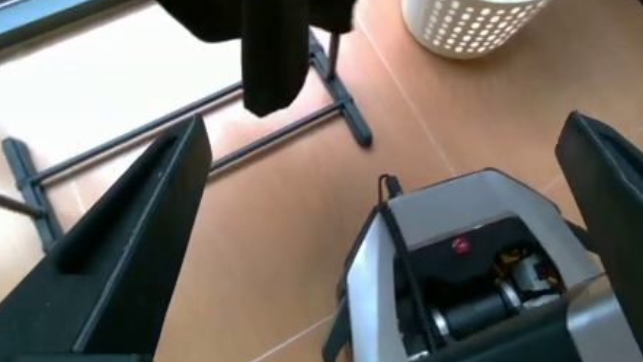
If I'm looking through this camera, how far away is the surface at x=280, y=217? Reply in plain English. The camera depth at the surface at x=280, y=217 is 1.19 m.
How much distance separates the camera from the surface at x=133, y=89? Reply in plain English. By my estimate, the surface at x=133, y=89 is 1.25 m from the camera.
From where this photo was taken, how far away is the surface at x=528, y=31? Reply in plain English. Relative to the camera, the surface at x=528, y=31 sits at a depth of 1.35 m.
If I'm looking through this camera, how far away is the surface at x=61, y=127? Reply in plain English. From the lens, the surface at x=61, y=127 is about 1.22 m away.
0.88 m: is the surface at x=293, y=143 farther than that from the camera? Yes.
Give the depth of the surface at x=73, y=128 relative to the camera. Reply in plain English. Measured from the camera, the surface at x=73, y=128 is 1.22 m away.
